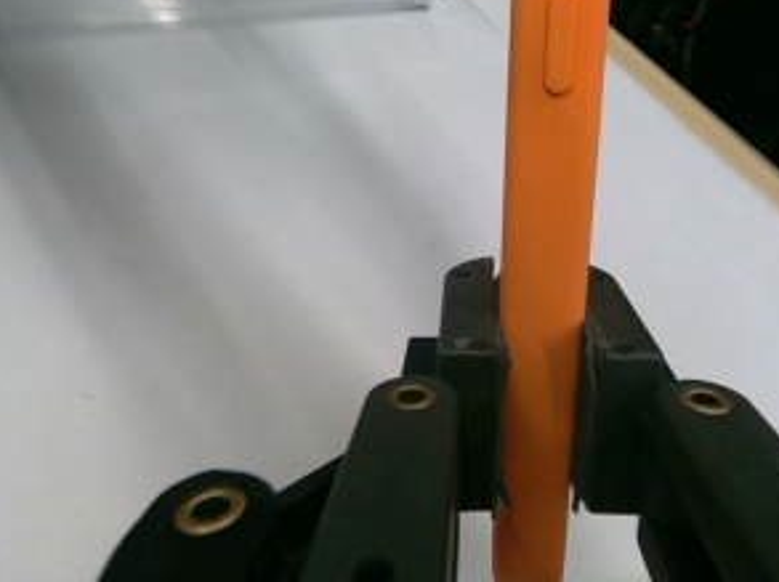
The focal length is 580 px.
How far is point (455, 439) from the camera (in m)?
0.062
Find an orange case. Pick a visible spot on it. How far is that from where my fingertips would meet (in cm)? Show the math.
Where the fingertips would meet: pixel (512, 296), depth ≈ 11.2 cm
Orange case: pixel (549, 197), depth ≈ 7.6 cm
Ahead = object depth - fingertip depth = 7.6 - 11.2 = -3.6 cm
Right of the fingertips ≈ 0.2 cm
Down from the fingertips ≈ -1.5 cm
Total distance = √(ahead² + right² + down²) = √((-3.6)² + 0.2² + (-1.5)²) = 3.9 cm
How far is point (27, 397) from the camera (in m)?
0.150
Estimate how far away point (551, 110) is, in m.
0.074
